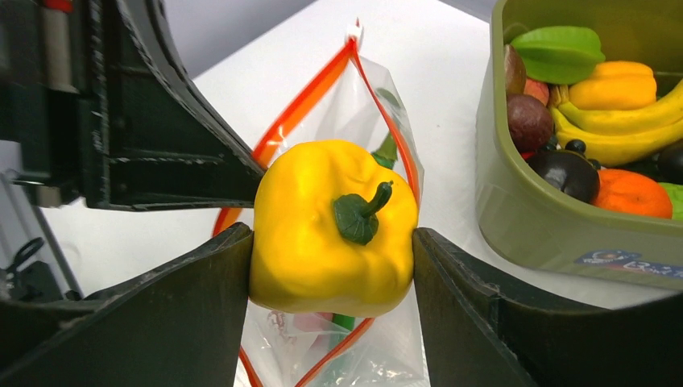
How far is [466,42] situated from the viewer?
0.553 meters

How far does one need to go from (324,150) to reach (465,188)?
0.331 m

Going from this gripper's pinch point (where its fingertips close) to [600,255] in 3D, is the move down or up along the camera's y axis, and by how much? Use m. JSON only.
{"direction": "down", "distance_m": 0.034}

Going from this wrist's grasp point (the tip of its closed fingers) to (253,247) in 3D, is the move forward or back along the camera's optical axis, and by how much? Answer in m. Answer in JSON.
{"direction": "back", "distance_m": 0.022}

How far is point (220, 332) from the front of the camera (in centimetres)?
10.6

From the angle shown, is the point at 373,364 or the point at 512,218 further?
the point at 373,364

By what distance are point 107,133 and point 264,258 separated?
0.297 feet

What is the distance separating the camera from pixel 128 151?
0.522ft

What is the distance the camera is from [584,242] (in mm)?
262

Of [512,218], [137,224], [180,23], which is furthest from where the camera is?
[180,23]

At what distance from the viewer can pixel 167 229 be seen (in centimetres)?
43.7

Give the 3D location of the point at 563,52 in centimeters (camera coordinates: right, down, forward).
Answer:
(23.2, -14.4, 35.4)

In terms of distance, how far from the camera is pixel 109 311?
58 millimetres

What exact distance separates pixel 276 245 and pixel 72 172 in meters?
0.101

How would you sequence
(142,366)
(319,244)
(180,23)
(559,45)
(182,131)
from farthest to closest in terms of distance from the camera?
(180,23) > (559,45) > (182,131) > (319,244) > (142,366)

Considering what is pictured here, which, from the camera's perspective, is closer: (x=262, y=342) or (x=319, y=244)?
(x=319, y=244)

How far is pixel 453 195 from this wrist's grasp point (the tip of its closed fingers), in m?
0.306

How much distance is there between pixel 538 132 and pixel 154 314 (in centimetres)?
33.6

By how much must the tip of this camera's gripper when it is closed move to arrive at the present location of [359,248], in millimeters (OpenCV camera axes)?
(10, 2, -28)

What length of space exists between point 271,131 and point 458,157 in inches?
12.69

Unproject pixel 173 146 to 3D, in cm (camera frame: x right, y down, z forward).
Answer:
(-7.8, -2.2, 16.4)

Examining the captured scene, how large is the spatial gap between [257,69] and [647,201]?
1.725 ft

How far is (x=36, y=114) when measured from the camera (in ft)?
0.426

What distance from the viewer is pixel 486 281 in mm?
87

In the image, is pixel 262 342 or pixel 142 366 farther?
pixel 262 342

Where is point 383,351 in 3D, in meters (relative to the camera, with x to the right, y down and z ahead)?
(0.044, 0.158, 0.342)

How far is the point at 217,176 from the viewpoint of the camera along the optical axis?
0.174 meters
